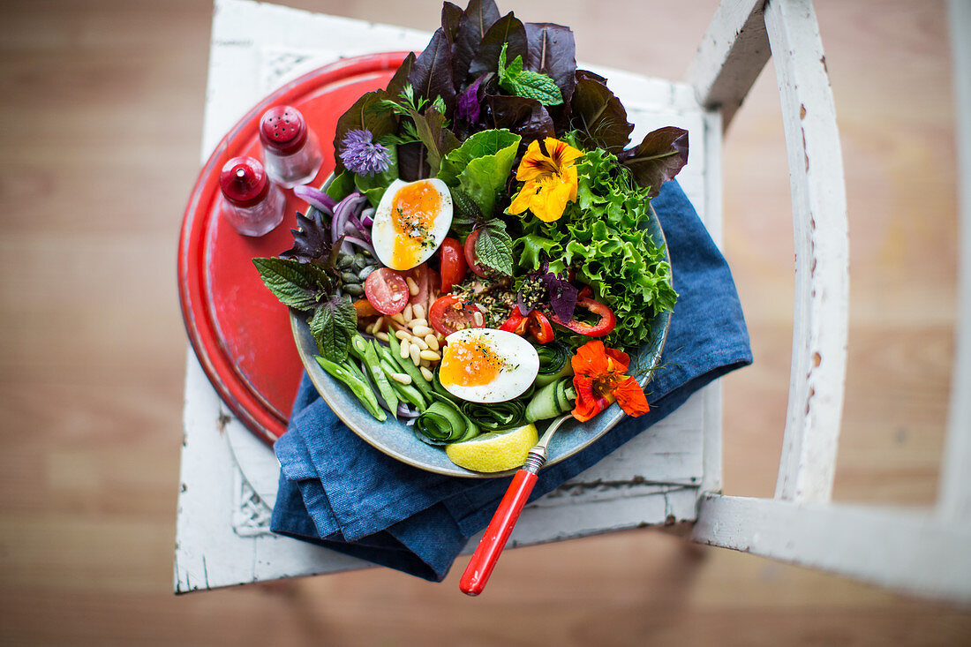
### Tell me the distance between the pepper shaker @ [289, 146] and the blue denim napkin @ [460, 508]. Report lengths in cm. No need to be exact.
About 27 cm, straight-line.

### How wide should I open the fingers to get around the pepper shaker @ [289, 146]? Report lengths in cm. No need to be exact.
The pepper shaker @ [289, 146]: about 4 cm.

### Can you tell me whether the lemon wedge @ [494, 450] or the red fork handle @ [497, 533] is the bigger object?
my pick is the red fork handle

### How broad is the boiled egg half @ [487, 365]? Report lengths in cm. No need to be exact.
Best guess: 5 cm.

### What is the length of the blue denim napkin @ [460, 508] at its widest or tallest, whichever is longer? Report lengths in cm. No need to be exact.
I make the blue denim napkin @ [460, 508] about 36 cm.

